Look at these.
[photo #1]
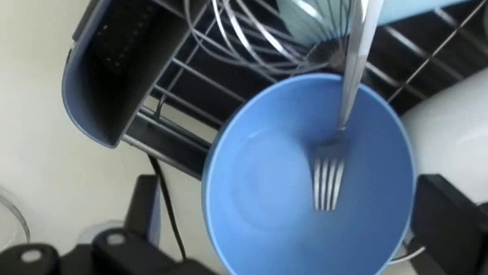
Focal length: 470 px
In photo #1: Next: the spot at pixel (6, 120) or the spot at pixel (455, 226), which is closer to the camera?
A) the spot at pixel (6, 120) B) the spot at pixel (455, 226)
B
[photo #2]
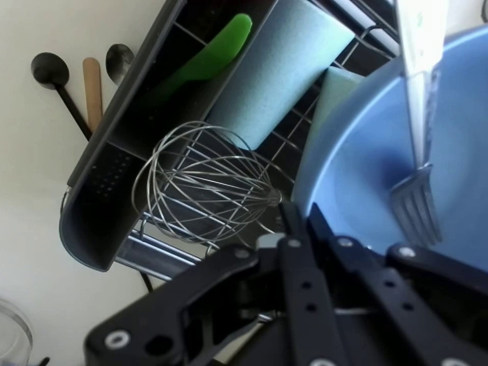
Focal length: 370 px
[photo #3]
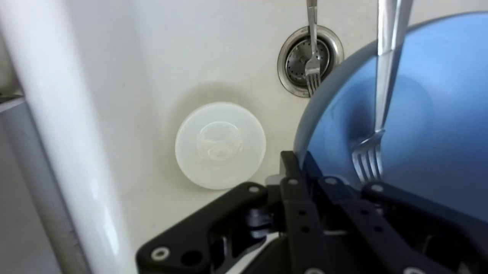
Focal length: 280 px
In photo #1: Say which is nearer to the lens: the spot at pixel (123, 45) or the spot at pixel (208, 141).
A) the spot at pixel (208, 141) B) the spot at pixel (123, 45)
B
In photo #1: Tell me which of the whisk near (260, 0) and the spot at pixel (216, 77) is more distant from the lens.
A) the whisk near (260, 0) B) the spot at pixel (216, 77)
B
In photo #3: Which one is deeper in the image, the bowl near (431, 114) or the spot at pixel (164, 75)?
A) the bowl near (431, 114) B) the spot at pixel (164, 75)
B
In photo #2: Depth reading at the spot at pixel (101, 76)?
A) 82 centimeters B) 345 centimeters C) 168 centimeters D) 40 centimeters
D
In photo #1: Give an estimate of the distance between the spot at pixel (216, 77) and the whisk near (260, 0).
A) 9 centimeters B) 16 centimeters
A
